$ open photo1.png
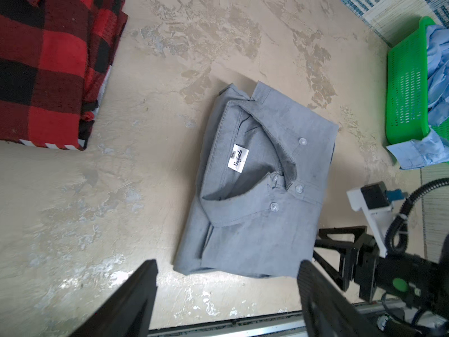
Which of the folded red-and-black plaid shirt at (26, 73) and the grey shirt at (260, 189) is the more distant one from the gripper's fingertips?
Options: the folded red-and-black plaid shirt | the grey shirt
the folded red-and-black plaid shirt
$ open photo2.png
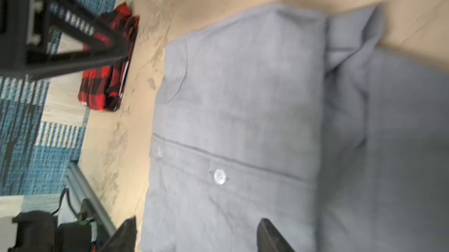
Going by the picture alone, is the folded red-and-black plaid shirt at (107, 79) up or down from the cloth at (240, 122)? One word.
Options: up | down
up
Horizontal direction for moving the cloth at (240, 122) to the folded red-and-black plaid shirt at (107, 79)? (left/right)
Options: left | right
left
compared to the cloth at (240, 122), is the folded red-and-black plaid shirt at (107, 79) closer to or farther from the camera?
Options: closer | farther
farther
